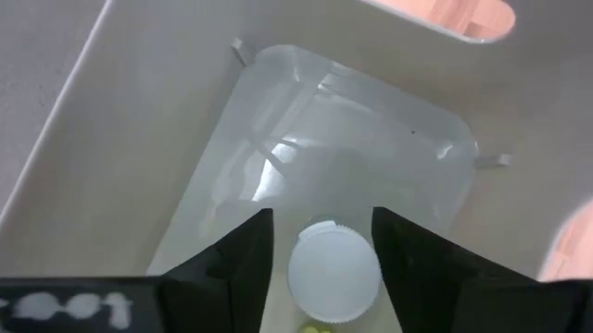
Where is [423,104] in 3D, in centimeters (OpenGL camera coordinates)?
(5.9, 3.1, -14.2)

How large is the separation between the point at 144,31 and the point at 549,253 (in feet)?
0.430

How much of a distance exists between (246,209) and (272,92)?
58 mm

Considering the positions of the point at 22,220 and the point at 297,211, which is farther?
the point at 297,211

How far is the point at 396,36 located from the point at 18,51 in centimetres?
20.1

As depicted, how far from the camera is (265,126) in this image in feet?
0.480

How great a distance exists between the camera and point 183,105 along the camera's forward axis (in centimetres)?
11.8

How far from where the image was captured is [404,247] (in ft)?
0.261

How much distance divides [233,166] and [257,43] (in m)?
0.060

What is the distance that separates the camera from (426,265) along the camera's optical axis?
2.72 inches

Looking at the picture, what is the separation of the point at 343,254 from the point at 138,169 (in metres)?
0.080

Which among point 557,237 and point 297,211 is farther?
point 297,211

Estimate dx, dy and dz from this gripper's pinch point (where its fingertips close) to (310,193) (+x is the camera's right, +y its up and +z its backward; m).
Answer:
(-0.004, 0.008, -0.033)

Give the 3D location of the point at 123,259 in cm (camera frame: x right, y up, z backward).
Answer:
(-7.4, -3.8, -12.5)

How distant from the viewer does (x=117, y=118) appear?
90mm

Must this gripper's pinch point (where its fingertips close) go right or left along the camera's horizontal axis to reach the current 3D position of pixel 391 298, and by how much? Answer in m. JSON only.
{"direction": "right", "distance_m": 0.018}

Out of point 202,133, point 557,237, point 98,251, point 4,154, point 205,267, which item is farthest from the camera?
point 4,154

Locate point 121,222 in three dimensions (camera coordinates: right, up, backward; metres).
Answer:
(-0.068, -0.020, -0.114)

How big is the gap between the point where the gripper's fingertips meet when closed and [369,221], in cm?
3.8

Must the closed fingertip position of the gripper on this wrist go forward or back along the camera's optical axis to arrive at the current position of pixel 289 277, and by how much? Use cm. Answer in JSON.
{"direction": "back", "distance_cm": 2.8}

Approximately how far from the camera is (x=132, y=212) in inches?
4.62

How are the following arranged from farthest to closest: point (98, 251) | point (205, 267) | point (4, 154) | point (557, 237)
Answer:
point (4, 154) → point (98, 251) → point (557, 237) → point (205, 267)

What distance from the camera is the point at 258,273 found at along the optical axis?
8.2cm

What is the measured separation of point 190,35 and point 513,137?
0.415ft

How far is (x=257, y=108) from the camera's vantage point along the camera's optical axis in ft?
0.482

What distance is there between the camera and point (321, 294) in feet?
0.262

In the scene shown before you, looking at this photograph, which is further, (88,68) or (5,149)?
(5,149)
